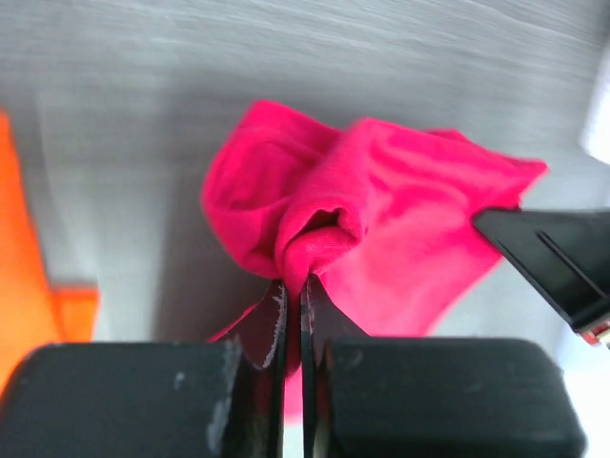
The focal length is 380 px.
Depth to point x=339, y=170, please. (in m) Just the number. 0.164
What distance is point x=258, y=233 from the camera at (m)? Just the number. 0.153
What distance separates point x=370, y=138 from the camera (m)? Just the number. 0.190
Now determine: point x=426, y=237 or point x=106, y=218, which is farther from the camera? point x=426, y=237
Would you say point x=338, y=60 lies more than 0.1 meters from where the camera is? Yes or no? Yes.
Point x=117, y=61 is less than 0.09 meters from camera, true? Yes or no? No.
